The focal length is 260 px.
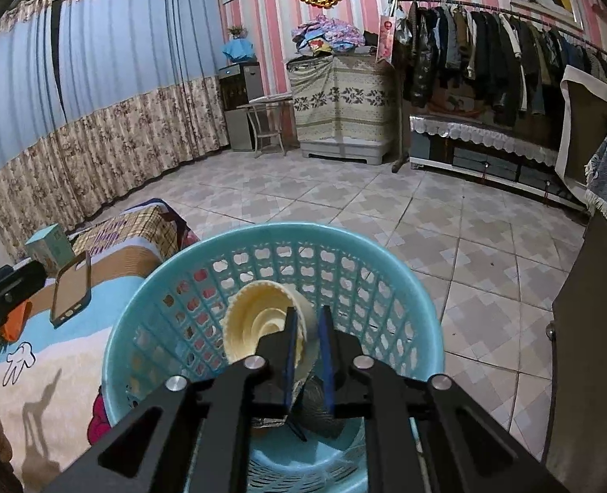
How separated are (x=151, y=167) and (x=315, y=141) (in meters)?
1.701

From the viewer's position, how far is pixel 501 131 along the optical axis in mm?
1230

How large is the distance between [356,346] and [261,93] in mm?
2949

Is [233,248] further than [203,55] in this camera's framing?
No

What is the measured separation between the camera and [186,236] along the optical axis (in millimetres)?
525

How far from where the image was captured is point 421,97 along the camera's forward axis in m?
1.274

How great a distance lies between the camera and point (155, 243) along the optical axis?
1.139ft

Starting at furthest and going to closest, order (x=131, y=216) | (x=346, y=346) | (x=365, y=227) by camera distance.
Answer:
(x=365, y=227), (x=131, y=216), (x=346, y=346)

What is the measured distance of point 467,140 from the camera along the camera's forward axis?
1.358 metres

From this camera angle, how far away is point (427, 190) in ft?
4.600

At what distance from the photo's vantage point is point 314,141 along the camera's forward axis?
199.0 cm

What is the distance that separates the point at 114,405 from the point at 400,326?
0.717 feet

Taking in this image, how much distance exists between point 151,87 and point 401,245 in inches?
104.75

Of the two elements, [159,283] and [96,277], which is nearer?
[159,283]

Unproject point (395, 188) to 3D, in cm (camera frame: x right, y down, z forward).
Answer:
(56.7, -35.8, 147.0)

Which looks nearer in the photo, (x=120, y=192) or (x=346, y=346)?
(x=346, y=346)

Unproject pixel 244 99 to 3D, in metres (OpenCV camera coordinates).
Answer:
(-0.635, -1.572, 2.352)

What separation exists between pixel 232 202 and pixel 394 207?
3.144 ft

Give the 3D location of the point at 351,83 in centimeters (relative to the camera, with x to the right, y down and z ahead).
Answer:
(34.3, -116.3, 153.1)

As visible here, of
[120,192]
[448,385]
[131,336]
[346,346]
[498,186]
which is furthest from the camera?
[120,192]

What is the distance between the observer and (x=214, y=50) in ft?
7.186

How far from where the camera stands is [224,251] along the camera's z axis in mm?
252

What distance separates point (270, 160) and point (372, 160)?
0.926 metres
